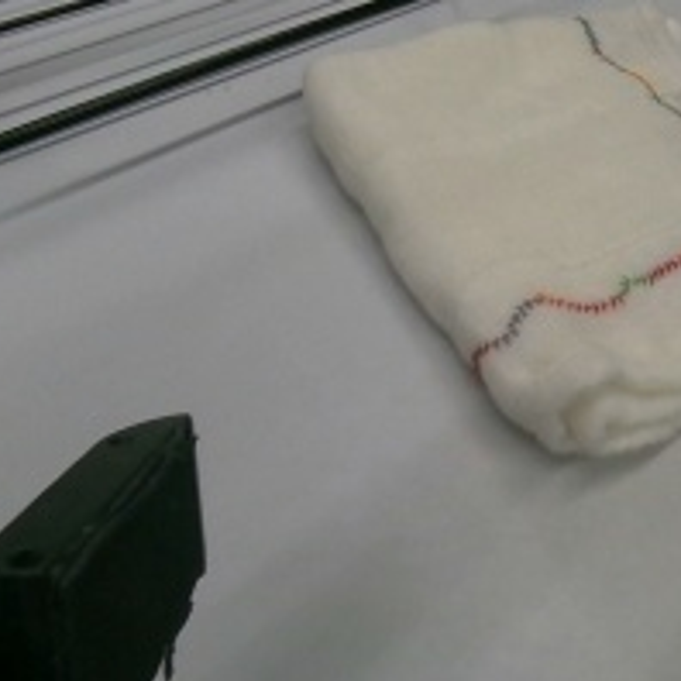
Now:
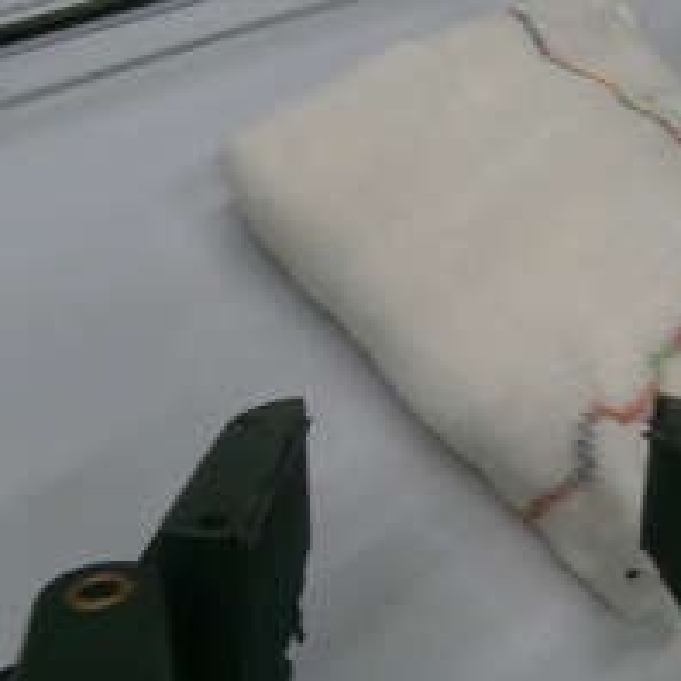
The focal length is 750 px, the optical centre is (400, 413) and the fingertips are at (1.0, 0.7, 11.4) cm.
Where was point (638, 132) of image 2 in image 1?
[660, 121]
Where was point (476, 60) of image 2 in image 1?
[535, 48]
